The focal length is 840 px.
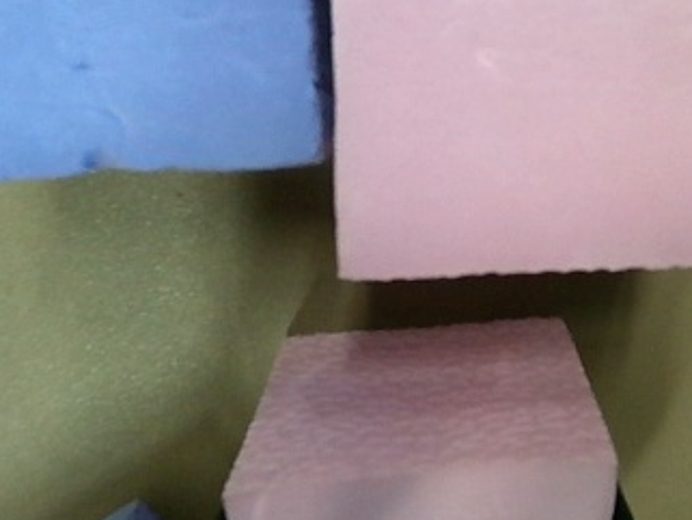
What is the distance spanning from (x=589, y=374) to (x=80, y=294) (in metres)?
0.109

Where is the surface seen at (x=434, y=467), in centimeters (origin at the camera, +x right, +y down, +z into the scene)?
(1.3, 3.0, 12.4)

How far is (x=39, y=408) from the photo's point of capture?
190 mm

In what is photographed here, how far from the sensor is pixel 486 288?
0.177 meters

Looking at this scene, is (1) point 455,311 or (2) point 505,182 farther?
(1) point 455,311

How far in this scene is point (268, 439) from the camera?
5.42 inches

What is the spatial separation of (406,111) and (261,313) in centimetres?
8.3

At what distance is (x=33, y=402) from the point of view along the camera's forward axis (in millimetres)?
190

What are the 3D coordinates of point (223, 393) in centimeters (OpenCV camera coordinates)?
(-2.5, 2.8, 18.7)

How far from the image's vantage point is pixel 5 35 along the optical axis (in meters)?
0.112

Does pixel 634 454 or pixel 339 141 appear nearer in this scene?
pixel 339 141

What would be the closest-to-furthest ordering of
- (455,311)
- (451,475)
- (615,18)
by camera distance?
(615,18), (451,475), (455,311)

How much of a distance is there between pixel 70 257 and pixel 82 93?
2.93 inches

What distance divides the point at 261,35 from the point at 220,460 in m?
0.111

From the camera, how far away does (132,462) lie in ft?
0.630

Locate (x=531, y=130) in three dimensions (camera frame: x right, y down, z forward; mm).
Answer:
(25, -17, 108)

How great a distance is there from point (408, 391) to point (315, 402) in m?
0.016

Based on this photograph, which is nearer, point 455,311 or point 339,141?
point 339,141

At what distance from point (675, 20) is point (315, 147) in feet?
0.165

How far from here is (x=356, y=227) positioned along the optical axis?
113 mm

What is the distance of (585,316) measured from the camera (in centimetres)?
17.7

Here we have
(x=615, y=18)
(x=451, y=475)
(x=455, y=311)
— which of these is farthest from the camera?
(x=455, y=311)

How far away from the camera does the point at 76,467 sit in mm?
193
